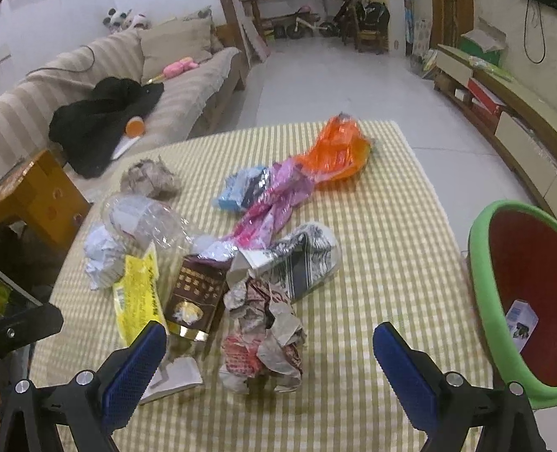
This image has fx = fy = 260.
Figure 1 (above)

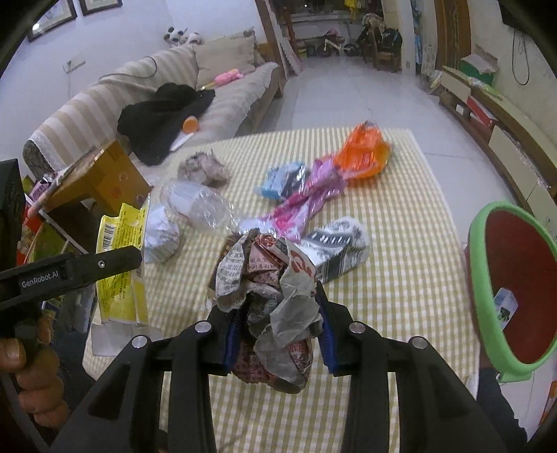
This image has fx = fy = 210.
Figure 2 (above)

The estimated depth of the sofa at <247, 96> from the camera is 893 mm.
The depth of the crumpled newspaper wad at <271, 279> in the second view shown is 90 mm.
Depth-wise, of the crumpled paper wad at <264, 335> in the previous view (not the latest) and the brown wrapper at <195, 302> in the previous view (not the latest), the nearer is the crumpled paper wad.
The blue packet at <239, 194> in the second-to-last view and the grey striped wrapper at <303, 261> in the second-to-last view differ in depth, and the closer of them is the grey striped wrapper.
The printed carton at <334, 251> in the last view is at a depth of 183 mm.
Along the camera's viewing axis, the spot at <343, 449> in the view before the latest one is 131 mm out.
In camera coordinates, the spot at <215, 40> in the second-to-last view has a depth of 1415 mm.
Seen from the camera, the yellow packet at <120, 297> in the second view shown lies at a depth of 128 mm.
